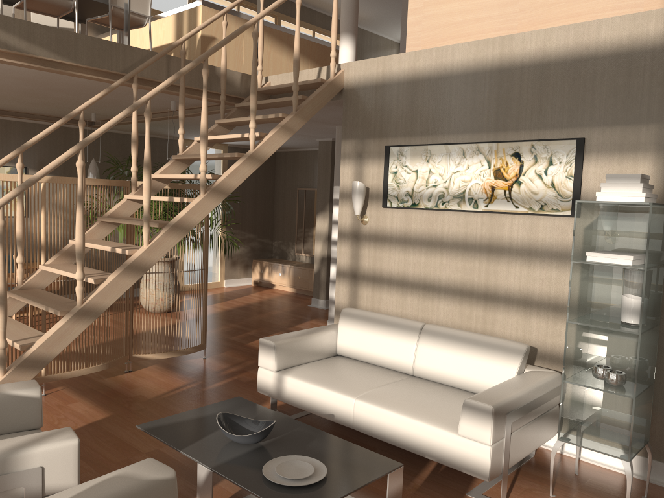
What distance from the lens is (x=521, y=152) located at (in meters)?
3.81

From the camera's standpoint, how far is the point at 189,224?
3846 mm

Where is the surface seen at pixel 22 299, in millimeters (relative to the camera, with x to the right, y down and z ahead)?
(-1999, 325, 3713)

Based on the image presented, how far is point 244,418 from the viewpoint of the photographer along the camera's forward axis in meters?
3.05

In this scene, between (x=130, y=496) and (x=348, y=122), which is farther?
(x=348, y=122)

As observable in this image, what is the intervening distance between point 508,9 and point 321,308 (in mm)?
5035

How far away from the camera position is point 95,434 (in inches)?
145

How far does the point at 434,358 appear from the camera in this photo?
375 cm

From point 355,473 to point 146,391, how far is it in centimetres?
240

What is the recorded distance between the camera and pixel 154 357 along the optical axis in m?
5.02

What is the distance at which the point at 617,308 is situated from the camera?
3192 mm

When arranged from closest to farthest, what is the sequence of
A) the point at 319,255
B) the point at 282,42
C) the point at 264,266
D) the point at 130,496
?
the point at 130,496, the point at 282,42, the point at 319,255, the point at 264,266

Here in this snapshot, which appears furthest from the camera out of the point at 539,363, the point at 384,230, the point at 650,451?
the point at 384,230

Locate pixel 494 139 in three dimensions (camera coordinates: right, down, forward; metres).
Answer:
(1.12, -0.75, 3.95)

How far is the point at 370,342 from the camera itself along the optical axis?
411cm

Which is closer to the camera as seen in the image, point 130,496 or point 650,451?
point 130,496

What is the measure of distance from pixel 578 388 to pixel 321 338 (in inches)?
69.4

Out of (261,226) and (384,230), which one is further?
(261,226)

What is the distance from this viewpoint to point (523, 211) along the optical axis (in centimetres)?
381

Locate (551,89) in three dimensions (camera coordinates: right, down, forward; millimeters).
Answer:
(1402, -1021, 3673)

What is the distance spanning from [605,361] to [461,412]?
0.96 metres

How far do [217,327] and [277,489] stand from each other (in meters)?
4.46

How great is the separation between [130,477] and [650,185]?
8.99 feet
